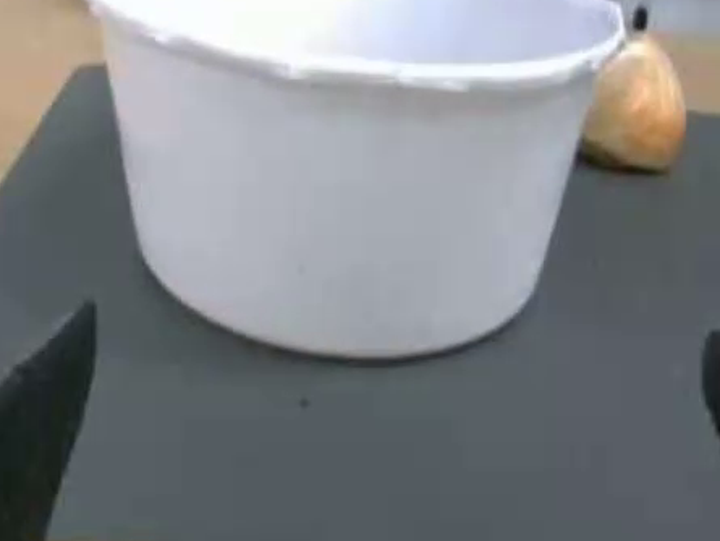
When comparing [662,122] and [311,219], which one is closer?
[311,219]

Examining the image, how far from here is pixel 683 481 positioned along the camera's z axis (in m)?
0.29

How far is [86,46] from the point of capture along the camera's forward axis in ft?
2.03

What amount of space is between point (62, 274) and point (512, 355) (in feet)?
0.66

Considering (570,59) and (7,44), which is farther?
(7,44)

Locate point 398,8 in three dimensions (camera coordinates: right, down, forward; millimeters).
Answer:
(22, -107, 446)

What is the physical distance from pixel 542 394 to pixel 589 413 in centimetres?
1.9

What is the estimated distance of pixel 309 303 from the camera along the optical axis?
30.4 cm

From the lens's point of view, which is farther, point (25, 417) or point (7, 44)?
point (7, 44)

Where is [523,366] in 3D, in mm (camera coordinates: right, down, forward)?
(70, 31, 335)

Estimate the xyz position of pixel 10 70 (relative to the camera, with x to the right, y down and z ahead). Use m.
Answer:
(-0.247, -0.106, 0.561)

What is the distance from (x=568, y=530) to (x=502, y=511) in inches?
0.90

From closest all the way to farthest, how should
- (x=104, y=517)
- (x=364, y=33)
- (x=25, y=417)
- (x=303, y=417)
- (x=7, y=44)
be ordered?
1. (x=25, y=417)
2. (x=104, y=517)
3. (x=303, y=417)
4. (x=364, y=33)
5. (x=7, y=44)

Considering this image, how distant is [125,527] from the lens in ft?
0.81

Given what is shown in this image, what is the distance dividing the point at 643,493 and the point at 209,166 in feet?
0.59

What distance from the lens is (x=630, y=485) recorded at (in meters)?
0.29

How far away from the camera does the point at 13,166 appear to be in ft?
1.41

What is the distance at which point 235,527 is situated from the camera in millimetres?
252

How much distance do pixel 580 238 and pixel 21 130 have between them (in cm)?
33.2

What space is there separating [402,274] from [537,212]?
64 millimetres

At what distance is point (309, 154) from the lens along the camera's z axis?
0.895 feet

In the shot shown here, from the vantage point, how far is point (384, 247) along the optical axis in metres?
0.29

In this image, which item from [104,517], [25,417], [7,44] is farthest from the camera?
[7,44]
